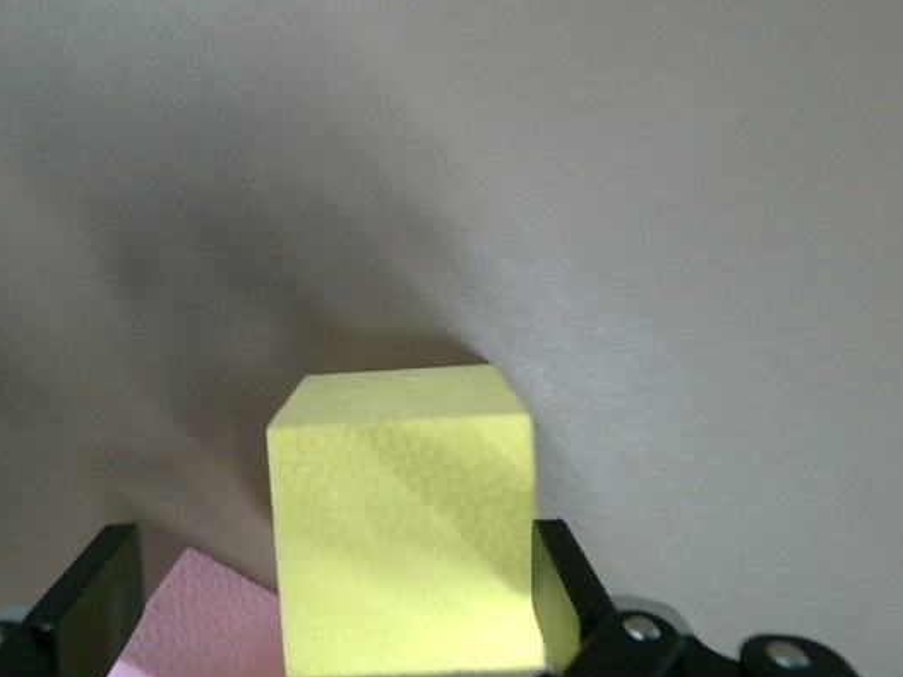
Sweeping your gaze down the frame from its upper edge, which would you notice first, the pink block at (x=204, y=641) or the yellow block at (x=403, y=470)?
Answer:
The yellow block
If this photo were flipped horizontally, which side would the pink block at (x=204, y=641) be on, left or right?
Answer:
Right
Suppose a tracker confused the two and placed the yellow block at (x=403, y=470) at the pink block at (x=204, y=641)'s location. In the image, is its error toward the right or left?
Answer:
Left
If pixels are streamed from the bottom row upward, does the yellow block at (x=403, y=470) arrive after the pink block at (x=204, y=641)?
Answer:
Yes
